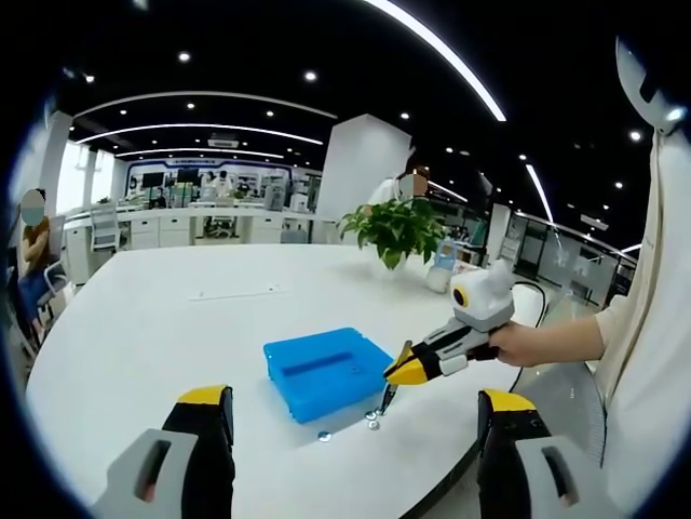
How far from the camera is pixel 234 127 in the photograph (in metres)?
3.433

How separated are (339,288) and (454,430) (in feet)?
1.754

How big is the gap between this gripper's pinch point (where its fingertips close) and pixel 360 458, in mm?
177

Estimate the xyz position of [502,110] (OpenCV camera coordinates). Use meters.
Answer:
(1.410, -1.659, 1.433)

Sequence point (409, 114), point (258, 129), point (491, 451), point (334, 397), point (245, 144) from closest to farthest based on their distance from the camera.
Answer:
point (491, 451), point (334, 397), point (409, 114), point (258, 129), point (245, 144)

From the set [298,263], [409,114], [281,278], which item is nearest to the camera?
[281,278]

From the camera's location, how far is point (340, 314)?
1.813ft

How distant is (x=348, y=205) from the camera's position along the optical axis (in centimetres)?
300.2

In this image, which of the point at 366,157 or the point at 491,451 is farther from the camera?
the point at 366,157

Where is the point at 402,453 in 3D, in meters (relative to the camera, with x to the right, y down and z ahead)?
(0.054, 0.215, 0.219)

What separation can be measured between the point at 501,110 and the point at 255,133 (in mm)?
4973

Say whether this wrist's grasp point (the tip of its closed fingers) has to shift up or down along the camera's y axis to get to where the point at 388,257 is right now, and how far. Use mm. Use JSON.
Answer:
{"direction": "up", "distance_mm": 135}

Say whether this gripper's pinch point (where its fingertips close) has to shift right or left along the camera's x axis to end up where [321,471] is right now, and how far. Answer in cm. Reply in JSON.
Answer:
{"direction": "left", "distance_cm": 4.5}

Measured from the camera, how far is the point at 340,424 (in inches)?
10.04

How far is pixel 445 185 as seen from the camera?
15.362 ft

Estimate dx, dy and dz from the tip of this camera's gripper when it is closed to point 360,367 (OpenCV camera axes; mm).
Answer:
(-2, 91, 257)

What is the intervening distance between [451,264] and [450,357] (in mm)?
643

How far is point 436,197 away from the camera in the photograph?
4.783m

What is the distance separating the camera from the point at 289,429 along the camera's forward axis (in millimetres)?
229

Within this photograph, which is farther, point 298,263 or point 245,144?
point 245,144

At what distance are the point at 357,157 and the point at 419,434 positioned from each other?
3.167 meters

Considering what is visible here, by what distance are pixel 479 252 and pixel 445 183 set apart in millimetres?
3617

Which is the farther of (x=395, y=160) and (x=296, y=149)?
(x=296, y=149)

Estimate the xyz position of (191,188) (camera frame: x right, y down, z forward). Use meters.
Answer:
(-3.731, -2.032, 3.767)

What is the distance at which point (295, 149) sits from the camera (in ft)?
16.322

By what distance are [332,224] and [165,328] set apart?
3115 mm

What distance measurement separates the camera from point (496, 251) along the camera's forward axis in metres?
4.949
